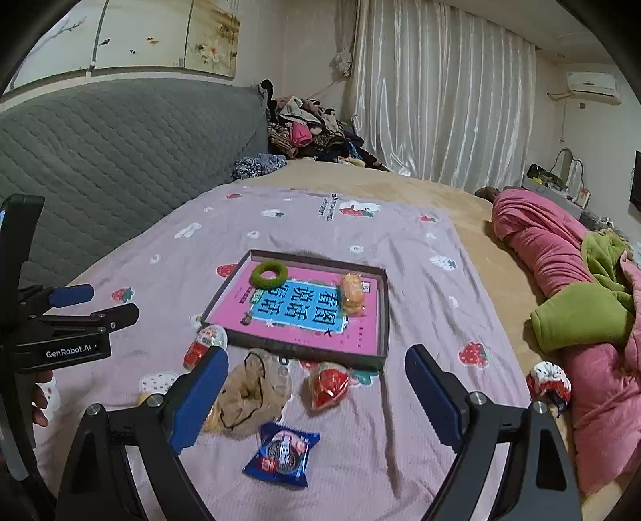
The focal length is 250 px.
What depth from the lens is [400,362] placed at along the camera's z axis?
1.167 ft

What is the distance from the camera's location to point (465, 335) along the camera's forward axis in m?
0.396

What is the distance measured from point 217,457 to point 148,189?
0.877 meters

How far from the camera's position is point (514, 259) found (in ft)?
2.191

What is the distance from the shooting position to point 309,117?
1.685 m

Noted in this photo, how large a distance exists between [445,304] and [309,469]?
0.404m

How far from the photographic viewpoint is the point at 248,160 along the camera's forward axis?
1264 millimetres

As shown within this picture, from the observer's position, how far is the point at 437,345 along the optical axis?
38.3cm

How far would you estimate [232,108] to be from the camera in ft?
3.684

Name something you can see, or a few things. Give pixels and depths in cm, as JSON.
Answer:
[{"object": "blue biscuit packet", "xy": [281, 453], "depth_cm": 21.8}, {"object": "crumpled tan pouch", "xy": [256, 391], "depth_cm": 27.1}]

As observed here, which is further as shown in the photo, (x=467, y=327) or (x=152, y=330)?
(x=467, y=327)

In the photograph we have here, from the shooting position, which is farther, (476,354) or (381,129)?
(381,129)

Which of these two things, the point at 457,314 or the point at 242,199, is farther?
the point at 242,199

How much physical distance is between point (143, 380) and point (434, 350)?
18.69 inches

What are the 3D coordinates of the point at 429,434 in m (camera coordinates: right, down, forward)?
(0.144, 0.201, 0.250)

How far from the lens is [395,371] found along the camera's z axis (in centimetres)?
34.0

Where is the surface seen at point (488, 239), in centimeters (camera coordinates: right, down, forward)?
(66.2, -16.0, 78.2)

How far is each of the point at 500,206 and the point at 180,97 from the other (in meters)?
1.406
